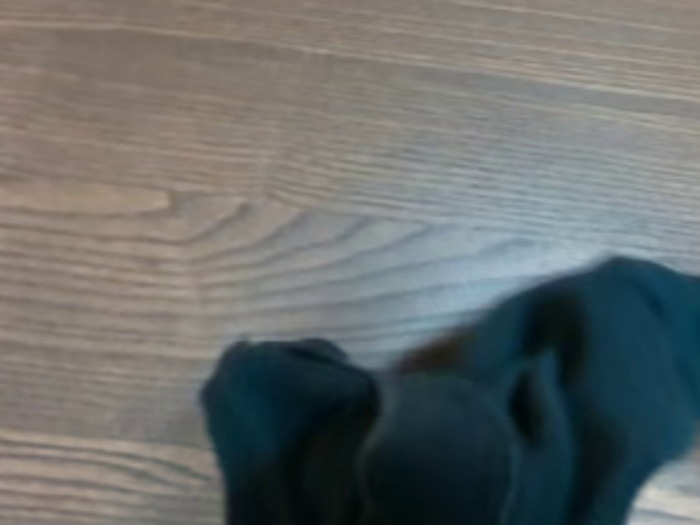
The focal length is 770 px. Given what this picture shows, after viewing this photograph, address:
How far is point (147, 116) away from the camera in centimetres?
42.1

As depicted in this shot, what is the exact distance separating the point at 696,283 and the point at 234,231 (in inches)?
9.59

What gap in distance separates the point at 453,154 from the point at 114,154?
0.175 m

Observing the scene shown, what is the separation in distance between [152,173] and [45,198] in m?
0.052

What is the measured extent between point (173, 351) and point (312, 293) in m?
0.072

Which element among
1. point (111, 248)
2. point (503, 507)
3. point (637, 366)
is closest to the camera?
point (503, 507)

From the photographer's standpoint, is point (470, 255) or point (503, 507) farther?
point (470, 255)

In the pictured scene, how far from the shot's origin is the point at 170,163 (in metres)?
0.414

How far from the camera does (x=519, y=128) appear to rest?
41.3 cm

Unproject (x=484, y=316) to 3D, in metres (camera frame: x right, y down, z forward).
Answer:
(0.070, 0.028, 0.390)

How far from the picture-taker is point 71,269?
0.404m

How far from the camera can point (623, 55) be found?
421 mm

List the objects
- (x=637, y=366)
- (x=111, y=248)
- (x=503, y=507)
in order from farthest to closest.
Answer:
(x=111, y=248)
(x=637, y=366)
(x=503, y=507)

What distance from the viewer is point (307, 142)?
0.415 metres

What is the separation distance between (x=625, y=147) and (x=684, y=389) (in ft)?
0.447

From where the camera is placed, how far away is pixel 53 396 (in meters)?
0.390

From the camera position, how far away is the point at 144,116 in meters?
0.421

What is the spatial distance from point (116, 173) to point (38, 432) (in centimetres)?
13.0

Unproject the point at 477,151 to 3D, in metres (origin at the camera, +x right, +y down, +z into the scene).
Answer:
(0.070, -0.060, 0.411)

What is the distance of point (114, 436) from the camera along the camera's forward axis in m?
0.385

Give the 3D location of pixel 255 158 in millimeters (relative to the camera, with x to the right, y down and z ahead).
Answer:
(-47, -55, 414)

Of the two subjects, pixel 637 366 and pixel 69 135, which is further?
pixel 69 135

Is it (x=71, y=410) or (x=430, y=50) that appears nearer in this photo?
(x=71, y=410)
